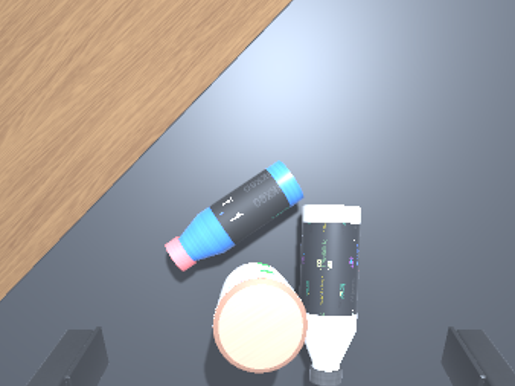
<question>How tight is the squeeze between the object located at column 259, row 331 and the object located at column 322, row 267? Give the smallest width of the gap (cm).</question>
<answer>Approximately 0.8 cm.</answer>
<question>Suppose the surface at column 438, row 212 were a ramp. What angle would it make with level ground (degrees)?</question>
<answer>Approximately 0 deg.</answer>
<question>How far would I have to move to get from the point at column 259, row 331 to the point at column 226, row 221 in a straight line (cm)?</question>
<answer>Approximately 11.3 cm.</answer>
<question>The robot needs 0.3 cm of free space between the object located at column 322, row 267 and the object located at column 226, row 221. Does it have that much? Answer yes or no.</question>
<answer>Yes.</answer>
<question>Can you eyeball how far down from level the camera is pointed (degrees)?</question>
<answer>Approximately 85 deg.</answer>
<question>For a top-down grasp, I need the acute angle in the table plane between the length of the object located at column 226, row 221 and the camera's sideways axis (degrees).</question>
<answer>Approximately 34 deg.</answer>
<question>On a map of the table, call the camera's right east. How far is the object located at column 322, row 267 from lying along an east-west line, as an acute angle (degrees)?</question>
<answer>Approximately 88 deg.</answer>
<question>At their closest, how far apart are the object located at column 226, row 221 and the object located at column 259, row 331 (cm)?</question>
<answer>Approximately 2.0 cm.</answer>
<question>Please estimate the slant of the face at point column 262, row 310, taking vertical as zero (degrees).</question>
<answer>Approximately 90 deg.</answer>
